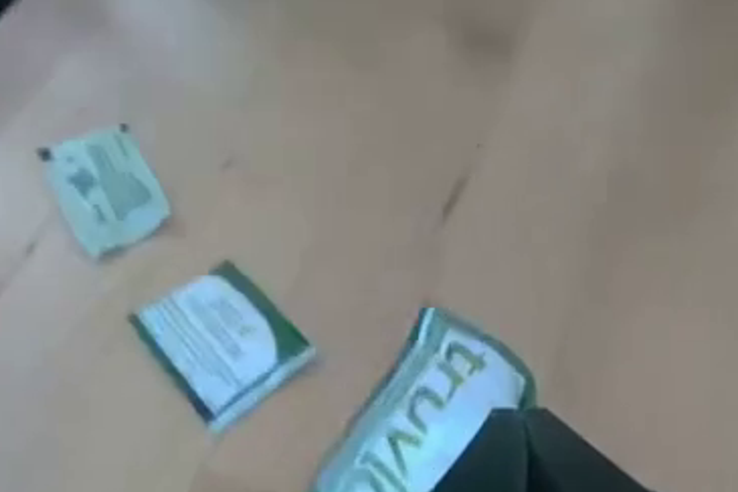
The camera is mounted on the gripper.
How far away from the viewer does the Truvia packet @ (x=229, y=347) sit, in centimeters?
21.1cm
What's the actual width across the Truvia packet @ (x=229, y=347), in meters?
0.039m
